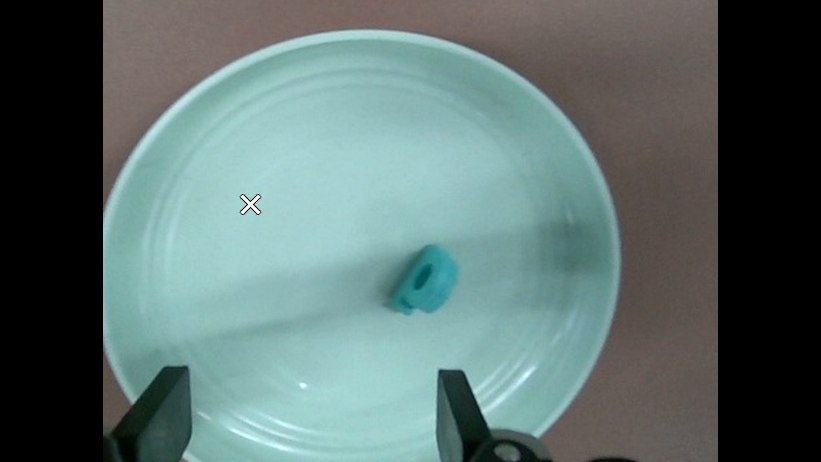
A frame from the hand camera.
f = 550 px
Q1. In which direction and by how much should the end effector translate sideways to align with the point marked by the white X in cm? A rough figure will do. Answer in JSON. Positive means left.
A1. {"left_cm": 3}

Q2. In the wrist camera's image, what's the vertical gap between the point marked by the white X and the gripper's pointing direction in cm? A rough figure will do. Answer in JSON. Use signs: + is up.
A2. {"up_cm": 5}

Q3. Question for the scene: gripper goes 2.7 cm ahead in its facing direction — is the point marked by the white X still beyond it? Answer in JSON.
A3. {"estimate": true}

